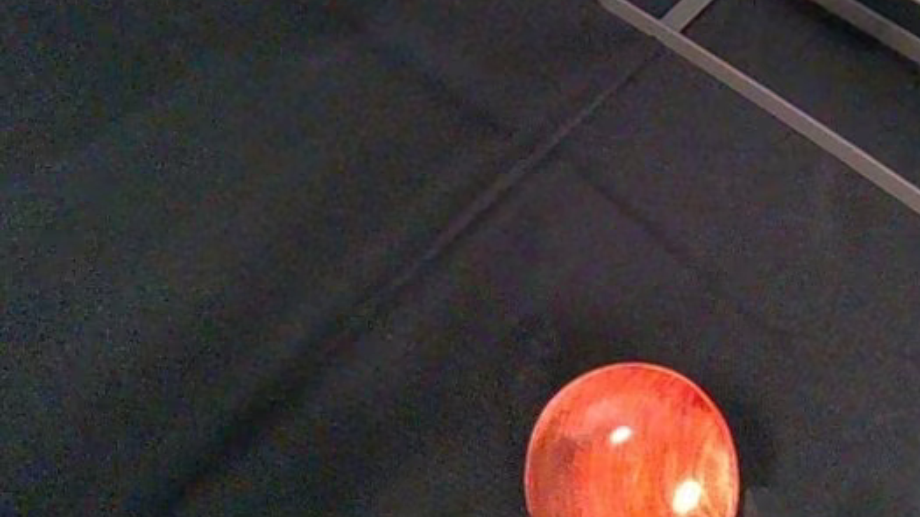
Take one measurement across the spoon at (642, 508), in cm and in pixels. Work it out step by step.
True size: about 5.8 cm
Endpoints: (526, 508), (738, 508)
Size in the image = 738 - 526 = 212 px
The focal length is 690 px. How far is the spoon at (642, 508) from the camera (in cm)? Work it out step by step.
Distance from the camera = focal length * true size / size in the image = 690 * 5.8 / 212 = 18.9 cm
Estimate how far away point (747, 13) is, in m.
0.295
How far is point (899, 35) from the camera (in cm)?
28.3
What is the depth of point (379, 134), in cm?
27.4
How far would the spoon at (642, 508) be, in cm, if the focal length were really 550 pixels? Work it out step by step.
Distance from the camera = focal length * true size / size in the image = 550 * 5.8 / 212 = 15.0 cm
